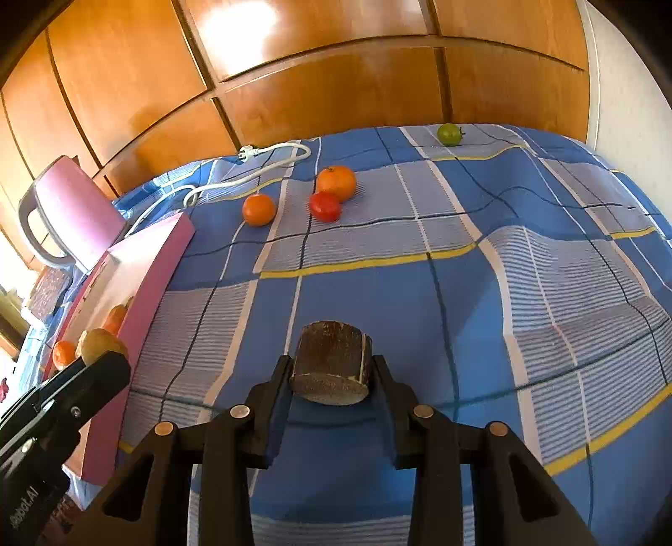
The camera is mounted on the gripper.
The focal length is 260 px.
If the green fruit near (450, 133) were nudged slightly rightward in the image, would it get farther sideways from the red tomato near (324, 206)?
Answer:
yes
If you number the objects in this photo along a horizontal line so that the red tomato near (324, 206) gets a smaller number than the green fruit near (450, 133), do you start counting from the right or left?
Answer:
left
